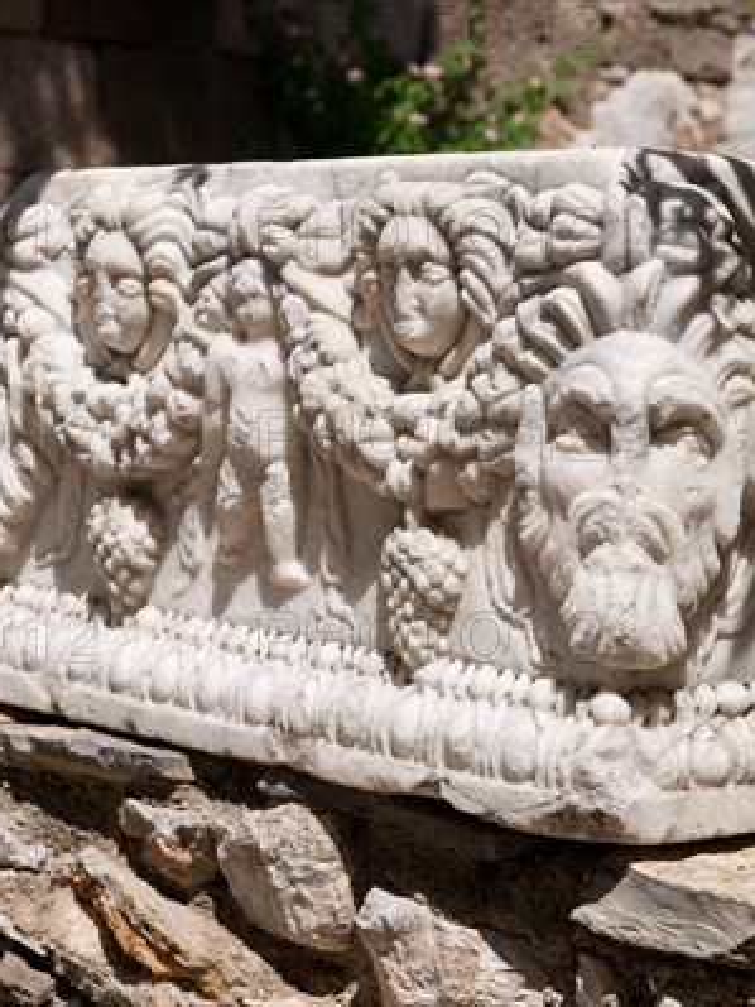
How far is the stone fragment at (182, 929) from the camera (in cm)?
360.9
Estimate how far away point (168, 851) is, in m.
3.600
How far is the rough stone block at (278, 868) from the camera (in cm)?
335.9
